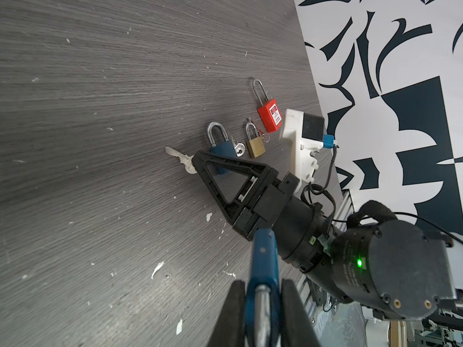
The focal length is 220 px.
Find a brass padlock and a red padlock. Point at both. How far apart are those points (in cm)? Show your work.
Brass padlock: at (256, 149), depth ≈ 35.0 cm
Red padlock: at (269, 112), depth ≈ 37.8 cm
Gap in the image plane ≈ 6.6 cm
Depth gap = 37.8 - 35.0 = 2.8 cm
Distance = √(gap in the image plane² + depth gap²) = √(6.6² + 2.8²) = 7.2 cm
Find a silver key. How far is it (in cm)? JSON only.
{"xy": [185, 159], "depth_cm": 24.8}
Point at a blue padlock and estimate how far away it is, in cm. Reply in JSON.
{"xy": [224, 149], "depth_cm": 28.2}
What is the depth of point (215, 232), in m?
0.268
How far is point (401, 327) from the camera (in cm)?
64.5
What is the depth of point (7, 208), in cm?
13.7
